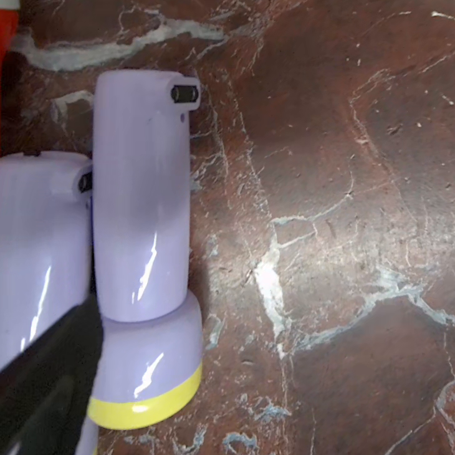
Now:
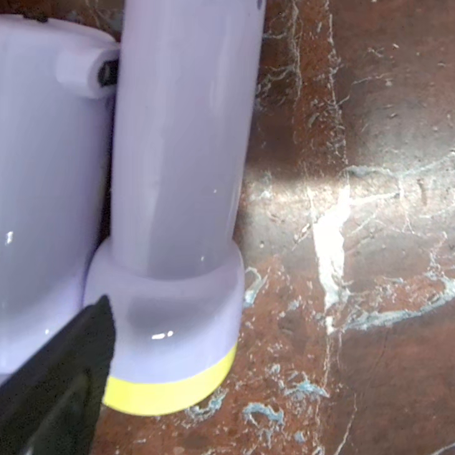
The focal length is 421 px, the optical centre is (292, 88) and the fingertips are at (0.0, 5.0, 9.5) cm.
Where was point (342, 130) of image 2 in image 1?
[263, 192]
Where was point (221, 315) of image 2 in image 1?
[184, 344]
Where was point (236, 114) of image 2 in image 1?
[177, 197]
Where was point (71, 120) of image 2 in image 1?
[62, 219]
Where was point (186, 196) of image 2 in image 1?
[148, 259]
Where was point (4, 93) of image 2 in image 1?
[16, 209]
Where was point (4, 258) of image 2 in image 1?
[22, 327]
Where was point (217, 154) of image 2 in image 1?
[167, 227]
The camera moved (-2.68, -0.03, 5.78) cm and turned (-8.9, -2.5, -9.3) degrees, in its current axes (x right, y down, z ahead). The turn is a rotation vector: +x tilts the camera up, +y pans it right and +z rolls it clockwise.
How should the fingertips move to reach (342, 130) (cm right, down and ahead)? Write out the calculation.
In image 1: (263, 192)
Lens distortion: small
Without the rotation = (263, 192) rotated by (8.9, 2.5, 9.3) degrees = (271, 120)
Shift in x = 271 - 342 = -71 px
Pixels from centre = 271 - 292 = -21 px
Depth = (focal length * move right - pixels from centre * move ahead) / shift = (421 * (-2.68) - (-21) * 5.78) / (-71) = (-1128.28 - (-121.38)) / (-71) = -1006.9 / (-71) = 14.2 cm
Right of the camera = (x - centre x) * depth / focal length = (342 - 292) * 14.2 / 421 = 1.7 cm
Down from the camera = (y - centre y) * depth / focal length = (130 - 88) * 14.2 / 421 = 1.4 cm
Offset = (right, down, depth) - fingertips = (1.7, 1.4, 14.2) - (0.0, 5.0, 9.5) = (1.7, -3.6, 4.7) cm
Between the fingers? no
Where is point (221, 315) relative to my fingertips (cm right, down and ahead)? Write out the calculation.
In image 1: (184, 344)
Lens distortion: small
Without the rotation = (184, 344) rotated by (8.9, 2.5, 9.3) degrees = (179, 242)
Shift in y = 242 - 315 = -73 px
Pixels from centre = 242 - 88 = 154 px
Depth = (focal length * move down - pixels from centre * move ahead) / shift = (421 * (-0.03) - 154 * 5.78) / (-73) = (-12.63 - 890.12) / (-73) = -902.75 / (-73) = 12.4 cm
Right of the camera: about -2.1 cm
Down from the camera: about 6.3 cm
Offset = (right, down, depth) - fingertips = (-2.1, 6.3, 12.4) - (0.0, 5.0, 9.5) = (-2.1, 1.3, 2.9) cm
Between the fingers? no
